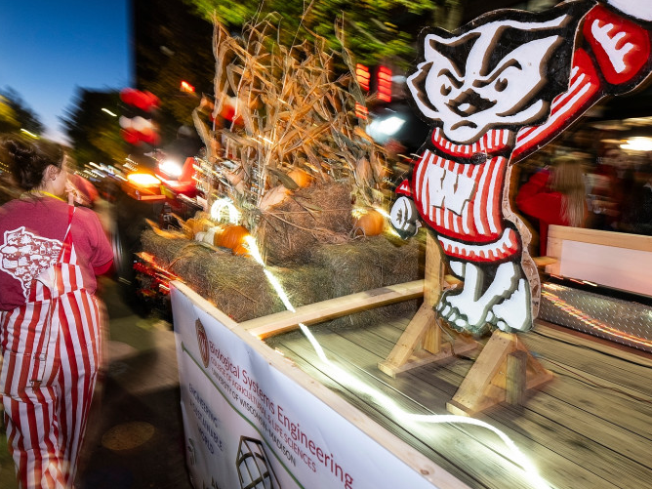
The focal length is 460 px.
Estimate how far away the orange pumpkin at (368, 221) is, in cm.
528.1
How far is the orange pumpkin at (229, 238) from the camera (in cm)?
483.2
